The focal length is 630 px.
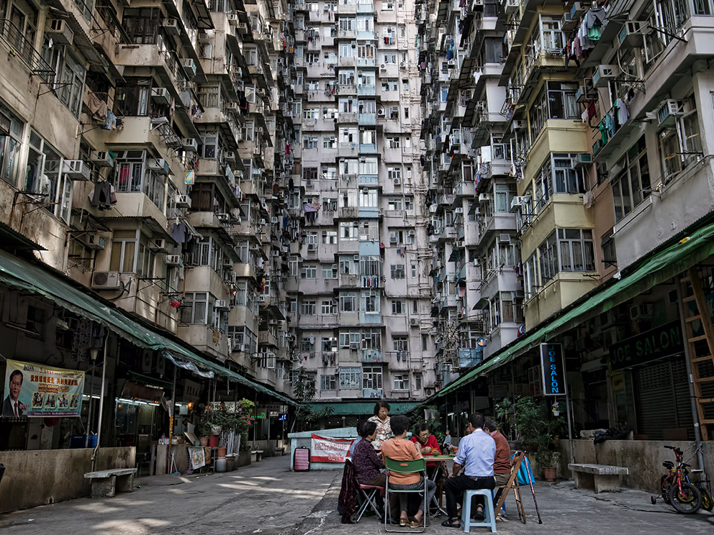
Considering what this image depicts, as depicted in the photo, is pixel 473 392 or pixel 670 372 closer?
pixel 670 372

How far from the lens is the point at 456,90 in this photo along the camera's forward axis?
34682mm

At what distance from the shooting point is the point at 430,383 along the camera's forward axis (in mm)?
50868

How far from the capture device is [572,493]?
40.6ft

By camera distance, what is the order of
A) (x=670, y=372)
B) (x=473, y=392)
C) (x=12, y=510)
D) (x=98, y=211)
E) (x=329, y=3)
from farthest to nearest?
(x=329, y=3) > (x=473, y=392) > (x=98, y=211) > (x=670, y=372) > (x=12, y=510)

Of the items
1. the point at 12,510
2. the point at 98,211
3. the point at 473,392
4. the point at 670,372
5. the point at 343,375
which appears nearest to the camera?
the point at 12,510

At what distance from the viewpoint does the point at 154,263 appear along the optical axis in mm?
21711

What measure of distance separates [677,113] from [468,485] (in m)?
9.14

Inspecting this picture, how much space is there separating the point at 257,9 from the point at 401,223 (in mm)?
22911

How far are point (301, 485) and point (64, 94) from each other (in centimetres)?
1148

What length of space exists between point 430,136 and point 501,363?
32.5 m

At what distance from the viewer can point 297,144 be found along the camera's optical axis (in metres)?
54.8

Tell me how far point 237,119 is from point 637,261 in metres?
23.8

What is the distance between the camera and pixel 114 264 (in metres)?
19.6

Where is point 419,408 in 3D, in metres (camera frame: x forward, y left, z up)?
(44.74, -4.47, -9.99)

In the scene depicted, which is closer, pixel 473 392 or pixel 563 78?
pixel 563 78

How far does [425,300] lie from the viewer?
53.2m

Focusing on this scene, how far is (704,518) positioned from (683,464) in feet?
2.82

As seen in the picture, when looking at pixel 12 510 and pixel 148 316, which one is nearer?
pixel 12 510

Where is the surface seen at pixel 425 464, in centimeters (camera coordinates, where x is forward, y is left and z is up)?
(830, -90, -260)

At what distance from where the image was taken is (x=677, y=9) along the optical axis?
13063mm

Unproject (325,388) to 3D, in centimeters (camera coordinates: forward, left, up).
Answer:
(4941, 245, -951)

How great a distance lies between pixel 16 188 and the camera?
13391 millimetres
